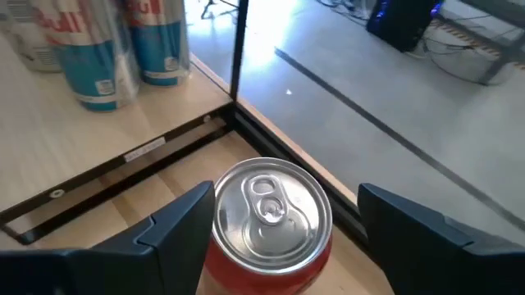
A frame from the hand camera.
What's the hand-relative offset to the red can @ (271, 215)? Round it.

1 cm left, then 1 cm down, then 0 cm forward

